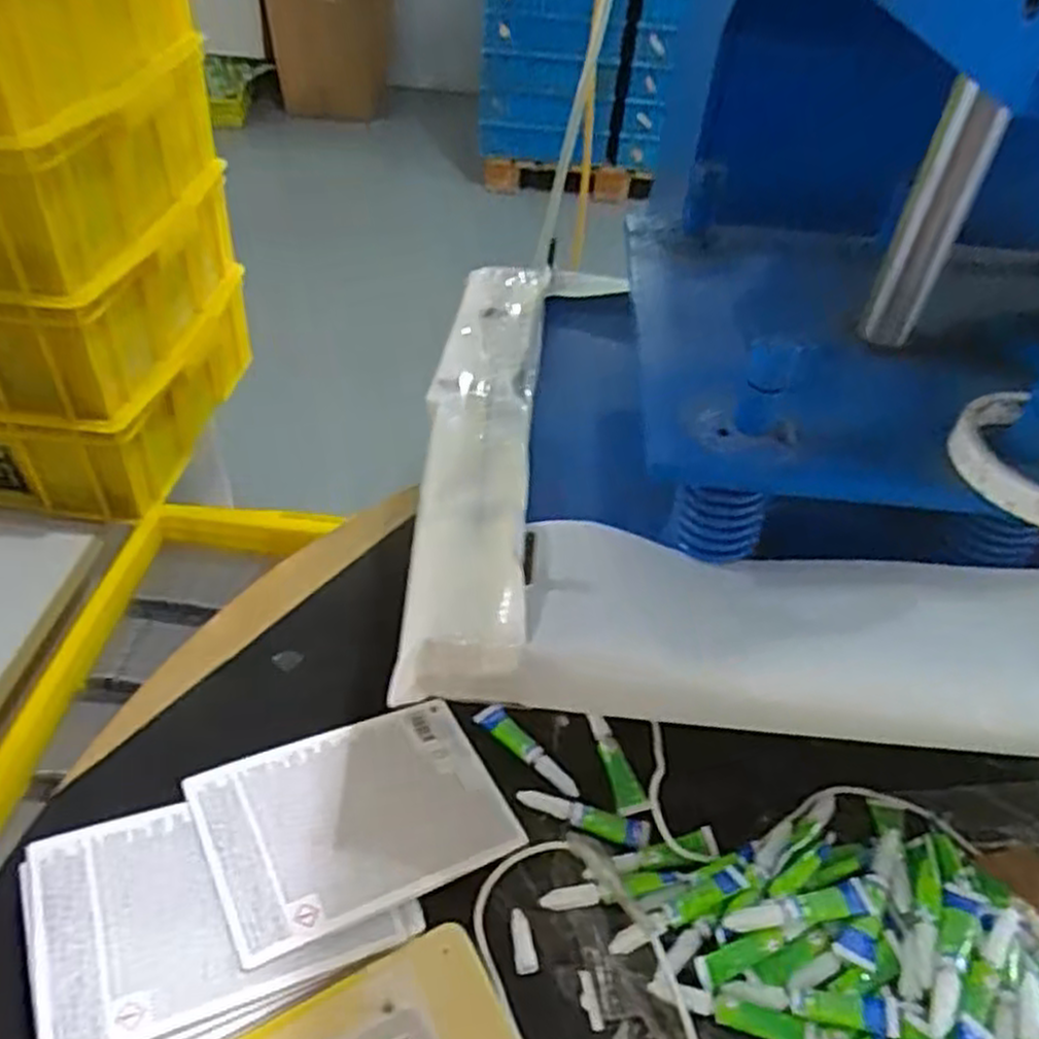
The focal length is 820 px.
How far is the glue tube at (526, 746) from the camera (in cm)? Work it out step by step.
Edge pixels: (477, 712), (580, 796)
Real size ≈ 8.5 cm
Size in pixels = sqrt((580 - 477)^2 + (796 - 712)^2) = 133 px
Depth = focal length * real size / size in pixels = 820 * 8.5 / 133 = 52.4 cm
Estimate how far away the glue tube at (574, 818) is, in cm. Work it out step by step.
Edge pixels: (515, 798), (649, 839)
Real size ≈ 8.4 cm
Size in pixels = sqrt((649 - 515)^2 + (839 - 798)^2) = 140 px
Depth = focal length * real size / size in pixels = 820 * 8.4 / 140 = 49.2 cm
